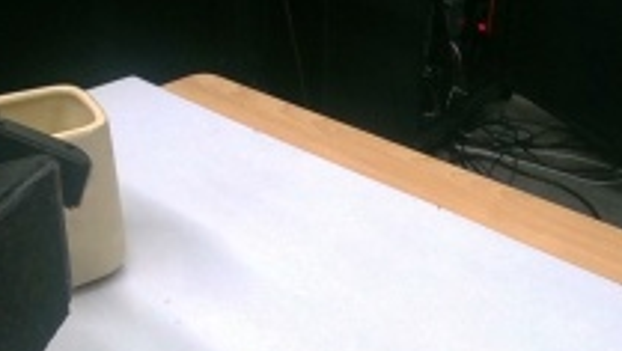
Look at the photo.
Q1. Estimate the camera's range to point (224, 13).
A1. 5.4 feet

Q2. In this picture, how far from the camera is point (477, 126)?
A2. 7.4 feet

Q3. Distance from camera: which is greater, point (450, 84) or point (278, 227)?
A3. point (450, 84)

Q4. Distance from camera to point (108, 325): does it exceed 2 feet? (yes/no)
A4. no

